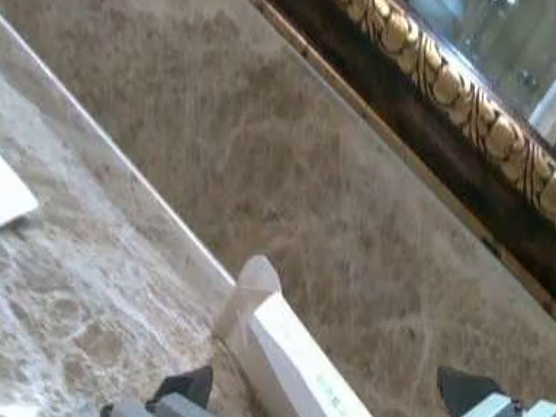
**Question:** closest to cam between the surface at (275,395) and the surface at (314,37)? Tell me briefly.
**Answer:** Pretty sure it's the surface at (275,395).

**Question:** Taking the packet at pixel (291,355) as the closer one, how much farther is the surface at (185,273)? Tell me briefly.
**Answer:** by 7.0 cm

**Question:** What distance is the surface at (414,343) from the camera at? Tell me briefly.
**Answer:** 30.8 cm or so.

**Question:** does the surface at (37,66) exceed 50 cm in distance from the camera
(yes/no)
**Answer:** No

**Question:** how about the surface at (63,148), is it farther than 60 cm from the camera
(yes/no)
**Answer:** No

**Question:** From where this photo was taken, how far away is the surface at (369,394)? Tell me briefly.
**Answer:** Looks like 31.9 cm.

